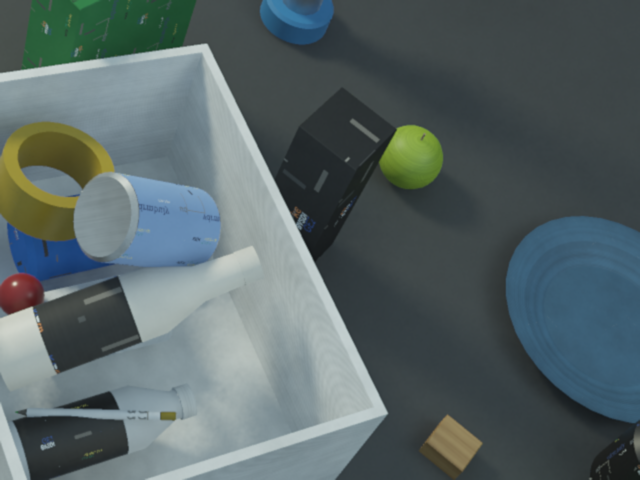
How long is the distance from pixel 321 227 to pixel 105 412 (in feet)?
0.907

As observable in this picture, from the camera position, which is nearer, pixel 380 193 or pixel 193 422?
pixel 193 422

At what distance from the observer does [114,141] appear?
1215 millimetres

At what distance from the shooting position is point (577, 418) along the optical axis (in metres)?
1.259

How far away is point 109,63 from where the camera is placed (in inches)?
43.62

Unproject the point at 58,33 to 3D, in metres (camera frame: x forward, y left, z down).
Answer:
(1.125, 0.241, -0.191)

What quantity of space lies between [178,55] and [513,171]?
467 millimetres

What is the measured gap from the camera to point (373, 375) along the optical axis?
3.983 feet

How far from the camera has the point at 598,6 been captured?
1.634 m

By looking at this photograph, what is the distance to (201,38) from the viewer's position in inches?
54.72

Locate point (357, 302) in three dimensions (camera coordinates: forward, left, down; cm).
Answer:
(125.6, -3.9, 6.4)

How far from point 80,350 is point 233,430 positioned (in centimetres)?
19.6

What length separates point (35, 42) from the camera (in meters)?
1.162

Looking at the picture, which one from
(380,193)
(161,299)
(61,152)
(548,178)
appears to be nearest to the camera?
(161,299)

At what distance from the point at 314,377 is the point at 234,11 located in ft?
1.741

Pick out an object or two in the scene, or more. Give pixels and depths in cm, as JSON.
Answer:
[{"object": "block", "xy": [450, 447], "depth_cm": 116.8}]

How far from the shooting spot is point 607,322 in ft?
4.383

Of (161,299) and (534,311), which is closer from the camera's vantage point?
(161,299)
